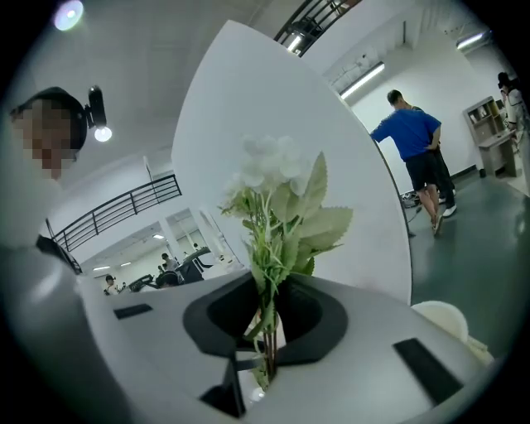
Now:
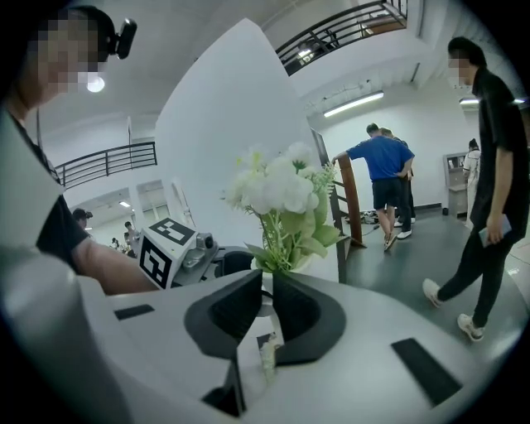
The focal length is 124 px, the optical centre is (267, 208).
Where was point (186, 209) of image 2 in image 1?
[220, 235]
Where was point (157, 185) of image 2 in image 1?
[186, 214]
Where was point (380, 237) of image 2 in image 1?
[426, 220]
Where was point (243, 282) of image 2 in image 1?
on the gripper
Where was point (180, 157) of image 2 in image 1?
[202, 183]
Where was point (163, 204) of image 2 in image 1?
[195, 229]
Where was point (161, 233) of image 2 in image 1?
moved
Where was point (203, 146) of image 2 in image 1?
[225, 164]
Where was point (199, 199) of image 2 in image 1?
[233, 223]
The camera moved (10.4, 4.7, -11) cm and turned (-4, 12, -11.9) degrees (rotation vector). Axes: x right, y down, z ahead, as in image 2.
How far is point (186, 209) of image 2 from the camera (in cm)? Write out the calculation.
Match in image 1: (220, 235)
Lens distortion: too large to triangulate
Depth ≈ 133.9 cm
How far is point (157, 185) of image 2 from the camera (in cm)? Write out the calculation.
Match in image 1: (186, 214)
Lens distortion: too large to triangulate
Depth ≈ 315.3 cm
